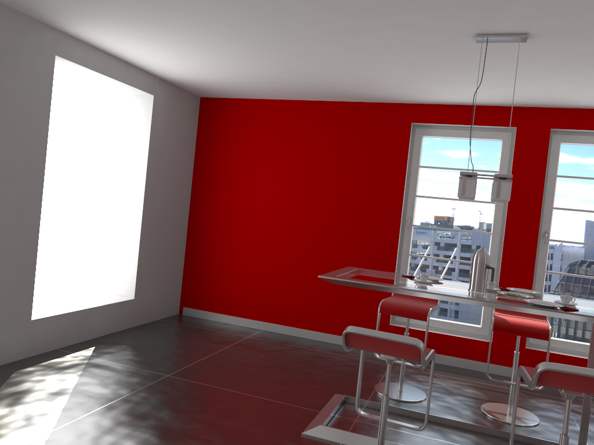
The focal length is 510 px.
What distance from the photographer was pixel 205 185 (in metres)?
6.07

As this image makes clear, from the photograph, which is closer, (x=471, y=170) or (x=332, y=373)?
(x=332, y=373)

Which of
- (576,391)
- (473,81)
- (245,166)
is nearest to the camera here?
(576,391)

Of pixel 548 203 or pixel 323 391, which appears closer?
pixel 323 391

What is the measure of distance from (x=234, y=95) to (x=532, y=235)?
3.45 m

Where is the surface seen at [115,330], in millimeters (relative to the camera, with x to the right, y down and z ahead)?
(-1792, 1069, 5085)

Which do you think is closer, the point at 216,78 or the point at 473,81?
the point at 473,81

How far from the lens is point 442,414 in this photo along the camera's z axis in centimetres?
380

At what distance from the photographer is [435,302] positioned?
4.22 m

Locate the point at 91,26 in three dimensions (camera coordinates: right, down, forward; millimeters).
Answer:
(-1542, -1473, 3869)

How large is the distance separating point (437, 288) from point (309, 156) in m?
2.82

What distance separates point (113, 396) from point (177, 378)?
59cm

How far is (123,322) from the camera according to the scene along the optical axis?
518cm

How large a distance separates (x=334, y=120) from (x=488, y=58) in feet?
7.01

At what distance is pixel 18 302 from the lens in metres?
3.95

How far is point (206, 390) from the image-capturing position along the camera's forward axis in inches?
149

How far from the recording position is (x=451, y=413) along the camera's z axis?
3831 mm

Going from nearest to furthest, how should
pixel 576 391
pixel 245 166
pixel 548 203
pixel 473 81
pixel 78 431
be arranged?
1. pixel 576 391
2. pixel 78 431
3. pixel 473 81
4. pixel 548 203
5. pixel 245 166

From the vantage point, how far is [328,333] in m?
5.56

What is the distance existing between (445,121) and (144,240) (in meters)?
3.31

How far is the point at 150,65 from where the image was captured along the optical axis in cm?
486

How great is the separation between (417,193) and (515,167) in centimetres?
97

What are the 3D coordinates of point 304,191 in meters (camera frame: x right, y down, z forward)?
(0.08, -0.34, 5.67)
